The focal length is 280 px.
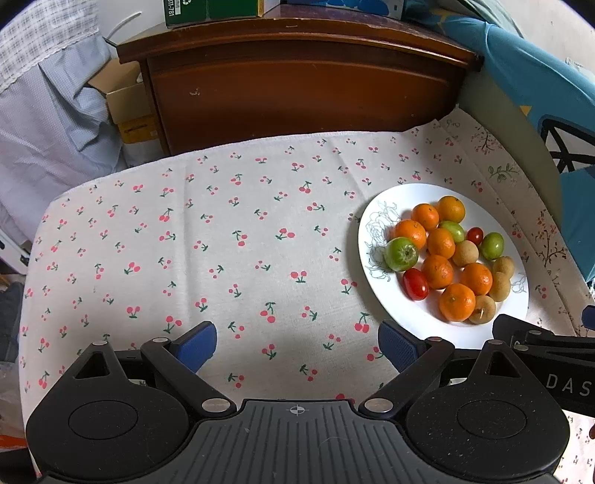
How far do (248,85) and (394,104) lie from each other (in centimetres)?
21.1

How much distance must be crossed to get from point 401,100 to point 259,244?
30.0cm

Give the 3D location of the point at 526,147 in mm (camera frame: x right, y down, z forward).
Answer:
(274, -132, 230)

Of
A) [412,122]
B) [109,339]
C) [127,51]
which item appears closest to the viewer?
[109,339]

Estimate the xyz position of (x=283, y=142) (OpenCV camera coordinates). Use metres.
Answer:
(-0.019, -0.151, 0.343)

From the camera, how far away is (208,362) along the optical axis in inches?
7.71

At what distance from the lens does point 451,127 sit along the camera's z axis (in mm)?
336

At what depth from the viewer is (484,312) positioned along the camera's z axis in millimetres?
200

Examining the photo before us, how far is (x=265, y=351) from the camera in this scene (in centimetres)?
20.5

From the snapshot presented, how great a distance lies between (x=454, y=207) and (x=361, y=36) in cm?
23.2

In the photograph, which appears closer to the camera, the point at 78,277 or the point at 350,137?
the point at 78,277

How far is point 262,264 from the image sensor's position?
0.809ft

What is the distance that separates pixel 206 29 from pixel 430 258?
0.34m

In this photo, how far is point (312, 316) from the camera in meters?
0.22

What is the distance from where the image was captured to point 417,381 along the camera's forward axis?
69 millimetres

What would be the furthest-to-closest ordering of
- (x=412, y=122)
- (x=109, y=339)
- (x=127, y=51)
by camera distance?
(x=412, y=122) → (x=127, y=51) → (x=109, y=339)

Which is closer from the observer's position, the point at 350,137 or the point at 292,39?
the point at 292,39

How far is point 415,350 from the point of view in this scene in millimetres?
98

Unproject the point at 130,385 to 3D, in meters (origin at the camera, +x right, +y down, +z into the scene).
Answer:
(-0.047, 0.036, 0.061)

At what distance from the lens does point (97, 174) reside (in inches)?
17.90

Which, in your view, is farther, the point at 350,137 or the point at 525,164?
the point at 350,137

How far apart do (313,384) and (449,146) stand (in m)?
0.35

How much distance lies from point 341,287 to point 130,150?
1.761 feet
